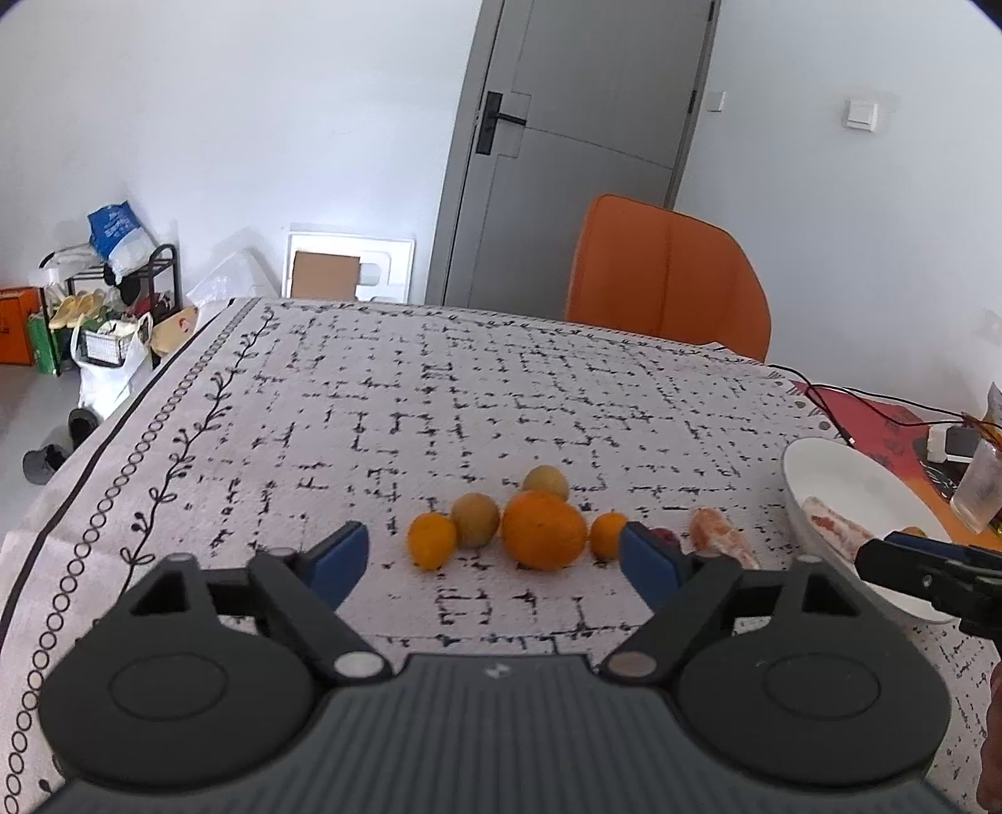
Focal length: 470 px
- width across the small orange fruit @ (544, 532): 4 cm
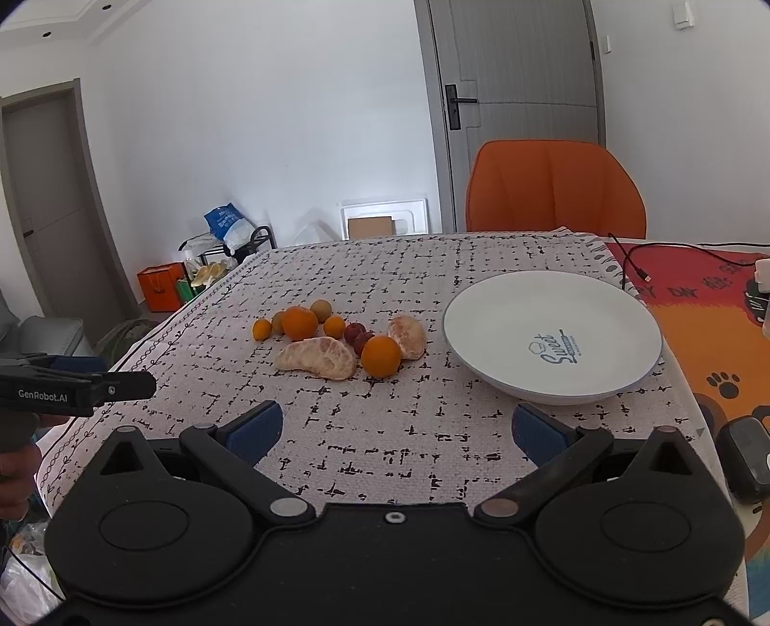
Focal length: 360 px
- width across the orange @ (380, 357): 4 cm
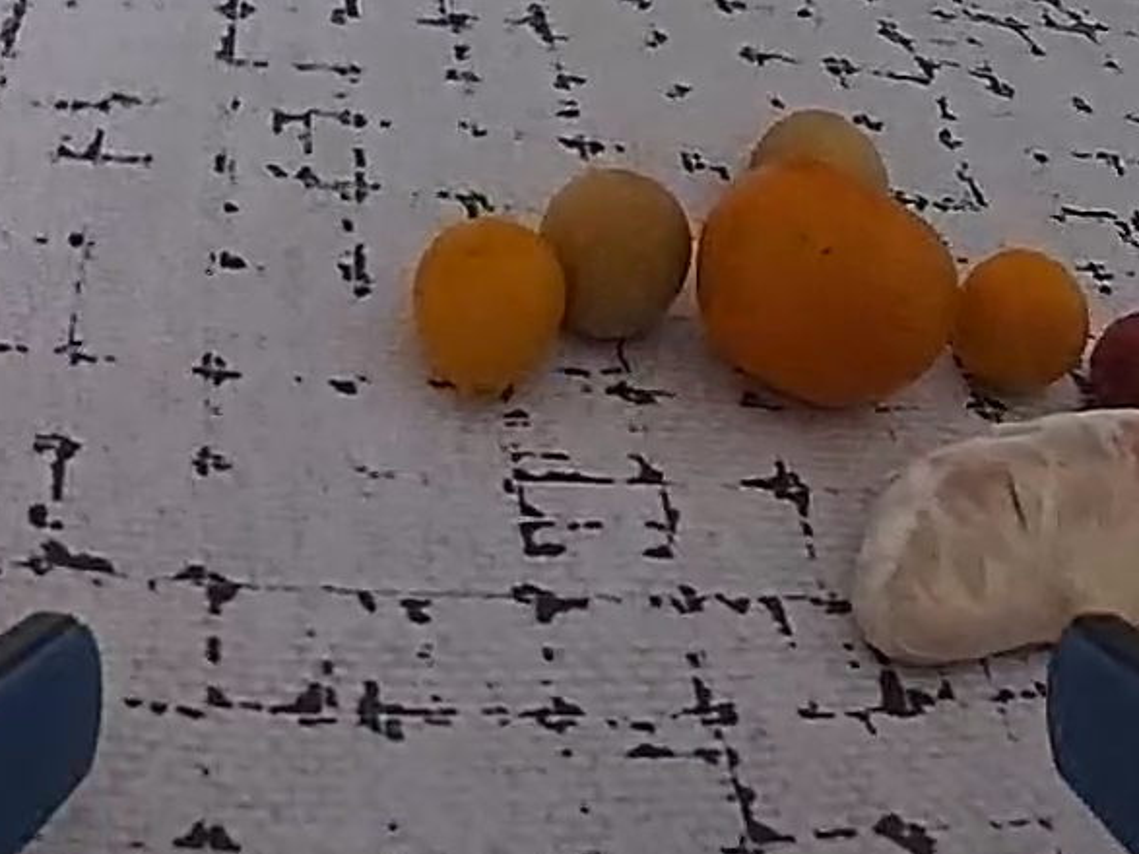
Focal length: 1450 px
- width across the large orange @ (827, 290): 4 cm
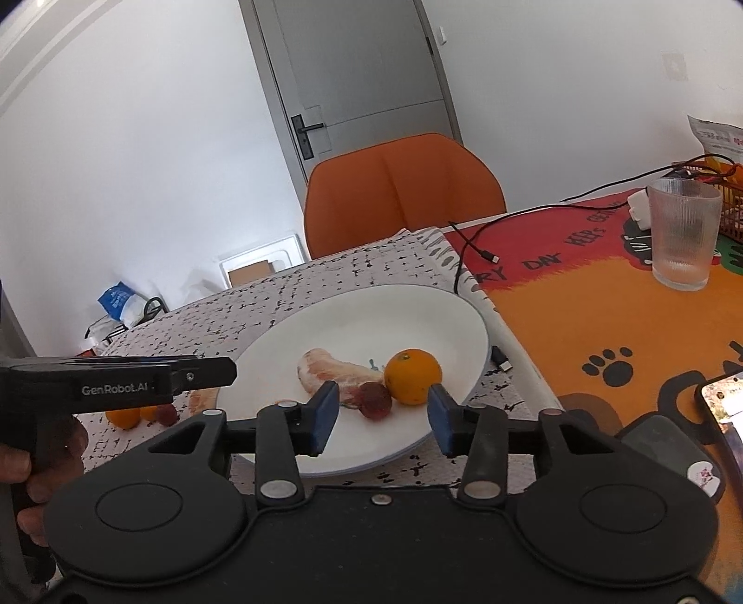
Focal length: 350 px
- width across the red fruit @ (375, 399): 2 cm
